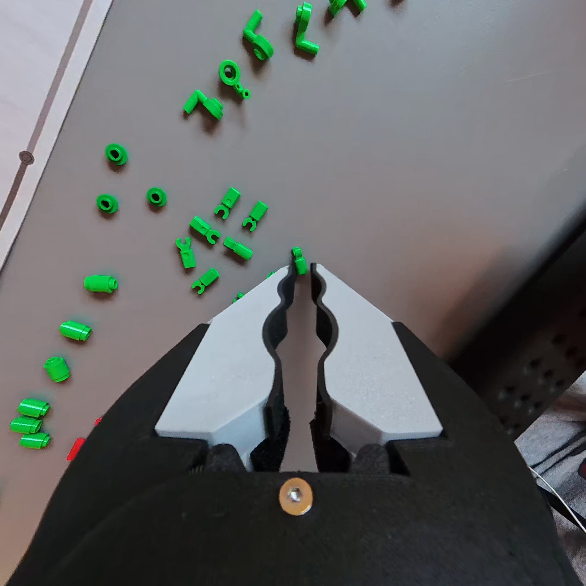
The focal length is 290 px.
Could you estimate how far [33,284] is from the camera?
13.9cm

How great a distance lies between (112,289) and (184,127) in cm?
8.0

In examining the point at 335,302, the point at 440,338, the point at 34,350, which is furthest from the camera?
the point at 440,338

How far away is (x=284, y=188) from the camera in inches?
5.51

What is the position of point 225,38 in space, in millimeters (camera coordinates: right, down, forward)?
(-26, -99, 116)

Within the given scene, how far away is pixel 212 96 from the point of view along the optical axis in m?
0.122

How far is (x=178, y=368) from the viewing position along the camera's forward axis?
0.265ft

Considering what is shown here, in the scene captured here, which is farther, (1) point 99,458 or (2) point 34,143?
(2) point 34,143

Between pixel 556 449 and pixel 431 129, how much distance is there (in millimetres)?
295

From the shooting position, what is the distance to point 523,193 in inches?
6.31

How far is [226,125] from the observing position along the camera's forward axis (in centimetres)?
12.7

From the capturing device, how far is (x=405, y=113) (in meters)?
0.136

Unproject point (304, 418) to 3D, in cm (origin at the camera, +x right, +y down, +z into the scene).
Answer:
(0.9, 8.6, 19.7)

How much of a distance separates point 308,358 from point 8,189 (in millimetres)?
160

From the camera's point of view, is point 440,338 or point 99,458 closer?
point 99,458

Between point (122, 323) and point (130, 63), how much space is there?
0.113 m

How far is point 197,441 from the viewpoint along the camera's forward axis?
0.209 ft

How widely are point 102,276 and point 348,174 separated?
0.125 meters

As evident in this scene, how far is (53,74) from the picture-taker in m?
0.112

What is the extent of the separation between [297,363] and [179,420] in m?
0.116

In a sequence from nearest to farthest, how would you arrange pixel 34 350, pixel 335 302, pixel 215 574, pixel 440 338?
pixel 215 574 < pixel 335 302 < pixel 34 350 < pixel 440 338

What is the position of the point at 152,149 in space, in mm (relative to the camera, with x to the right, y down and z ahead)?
(-59, -60, 126)
